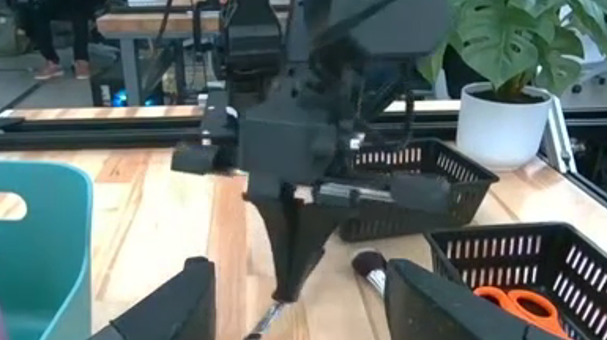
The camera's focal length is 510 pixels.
Depth comparison between pixel (284, 120) and pixel (396, 213): which is farther?
pixel (396, 213)
What's the depth to pixel (219, 189)? I need it in millimetres. No need to be exact. Digits only.
559
Checking: how far is pixel (503, 336) from my camera right now? I need it in millimetres. No need to be exact. Digits only.
72
Pixel (270, 227) is how far from the camera? I need it in millimetres. No need to be exact. Digits only.
341
How far off is pixel (73, 206) from whoever took this picture? I need it in millimetres. No need to be exact. Digits only.
316
I'd like to know the distance between pixel (270, 227) and pixel (503, 336). I need it in millimetres. No need to be exact. Digits only.
274
